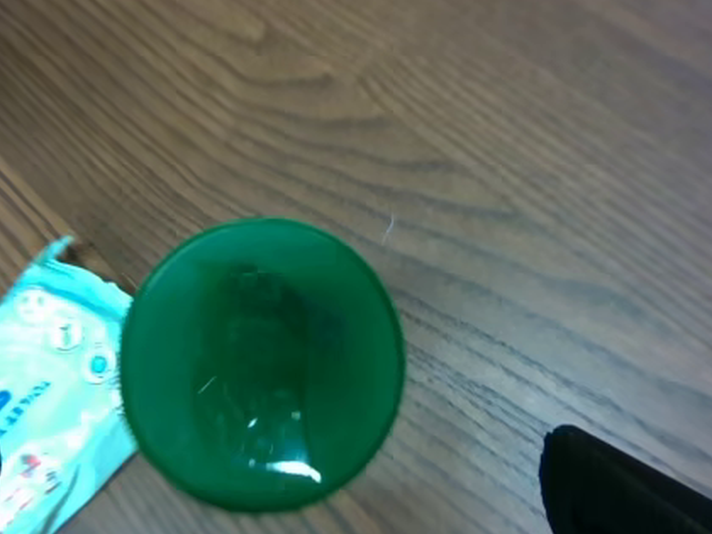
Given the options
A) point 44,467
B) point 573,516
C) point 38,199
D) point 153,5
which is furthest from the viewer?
point 153,5

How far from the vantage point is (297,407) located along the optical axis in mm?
117

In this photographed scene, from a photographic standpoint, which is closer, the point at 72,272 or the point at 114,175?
the point at 72,272

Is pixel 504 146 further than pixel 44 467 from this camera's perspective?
Yes

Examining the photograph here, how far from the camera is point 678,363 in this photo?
0.20 metres

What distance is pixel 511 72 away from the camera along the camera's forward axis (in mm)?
230

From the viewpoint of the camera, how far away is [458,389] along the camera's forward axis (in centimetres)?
20.1

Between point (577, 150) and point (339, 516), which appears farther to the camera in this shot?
point (577, 150)

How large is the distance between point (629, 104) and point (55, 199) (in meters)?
0.24

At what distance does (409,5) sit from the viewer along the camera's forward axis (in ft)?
0.78

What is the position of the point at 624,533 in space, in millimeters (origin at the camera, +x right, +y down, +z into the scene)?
(36, 36, 81)

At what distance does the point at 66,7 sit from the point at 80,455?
20.3 cm

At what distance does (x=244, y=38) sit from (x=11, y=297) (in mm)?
145

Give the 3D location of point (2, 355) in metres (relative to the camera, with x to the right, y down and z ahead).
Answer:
(-0.119, 0.030, 0.171)

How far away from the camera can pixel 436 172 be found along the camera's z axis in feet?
0.72

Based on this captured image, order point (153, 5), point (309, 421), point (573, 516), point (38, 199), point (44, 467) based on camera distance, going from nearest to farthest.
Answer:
point (573, 516)
point (309, 421)
point (44, 467)
point (38, 199)
point (153, 5)

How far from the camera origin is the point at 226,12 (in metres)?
0.24

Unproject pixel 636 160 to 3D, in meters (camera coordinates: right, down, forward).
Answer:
(0.104, -0.040, 0.221)

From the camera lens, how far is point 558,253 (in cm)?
21.2

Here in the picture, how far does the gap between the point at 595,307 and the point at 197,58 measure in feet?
0.62

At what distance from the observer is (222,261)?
4.94 inches

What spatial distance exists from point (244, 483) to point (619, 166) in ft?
0.60

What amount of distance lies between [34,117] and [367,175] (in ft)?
0.50
